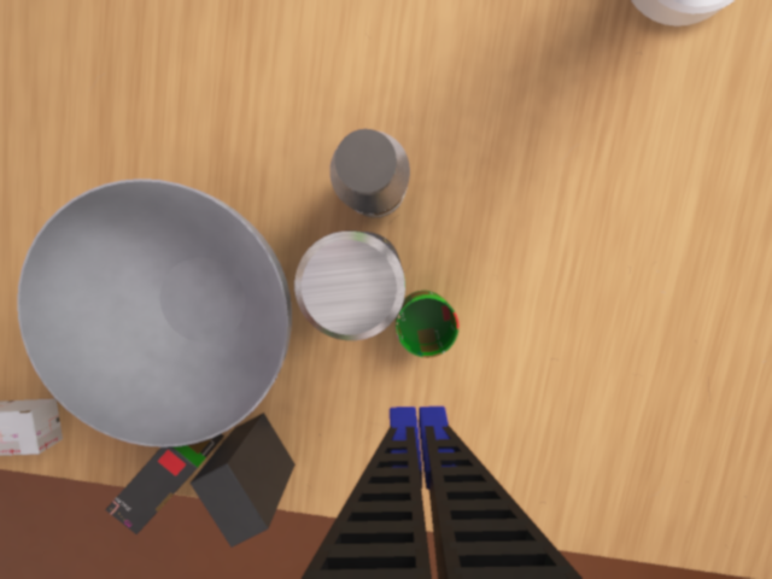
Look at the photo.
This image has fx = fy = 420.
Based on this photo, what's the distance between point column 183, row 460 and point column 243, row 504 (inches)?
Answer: 2.4 in
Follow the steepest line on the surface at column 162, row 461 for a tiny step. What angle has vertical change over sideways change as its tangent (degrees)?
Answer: 0 deg
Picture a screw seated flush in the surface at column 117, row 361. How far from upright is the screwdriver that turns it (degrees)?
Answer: 48 deg
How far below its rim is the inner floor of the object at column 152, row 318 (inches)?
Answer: 2.8 in
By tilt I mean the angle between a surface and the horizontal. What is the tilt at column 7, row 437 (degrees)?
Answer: 0 deg
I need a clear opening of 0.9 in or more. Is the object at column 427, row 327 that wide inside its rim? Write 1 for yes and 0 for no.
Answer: 1
